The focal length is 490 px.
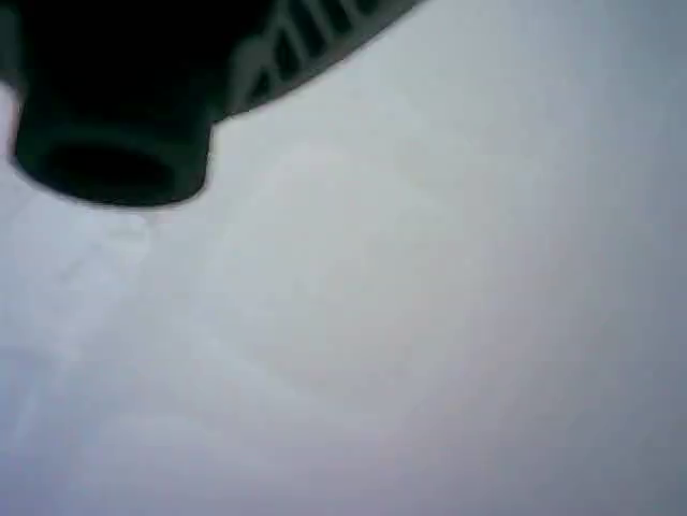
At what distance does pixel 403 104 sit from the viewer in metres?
0.247

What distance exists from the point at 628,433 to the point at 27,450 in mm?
326

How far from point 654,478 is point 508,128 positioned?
0.725 ft

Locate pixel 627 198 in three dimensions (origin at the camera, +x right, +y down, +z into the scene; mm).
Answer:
(155, -28, 262)

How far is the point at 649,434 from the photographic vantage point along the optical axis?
0.280 meters

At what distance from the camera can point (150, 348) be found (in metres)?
0.250

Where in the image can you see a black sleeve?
(108, 161)

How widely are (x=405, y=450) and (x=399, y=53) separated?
0.687 feet

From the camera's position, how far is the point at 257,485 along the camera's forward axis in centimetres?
26.3

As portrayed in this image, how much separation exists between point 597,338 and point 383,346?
11.9 centimetres

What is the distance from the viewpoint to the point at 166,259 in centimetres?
24.6

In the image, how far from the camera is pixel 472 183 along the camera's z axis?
254 millimetres

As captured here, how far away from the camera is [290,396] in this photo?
0.849 ft

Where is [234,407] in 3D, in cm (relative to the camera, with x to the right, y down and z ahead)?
(-5.4, 8.3, 25.7)

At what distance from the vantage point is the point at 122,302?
0.247m
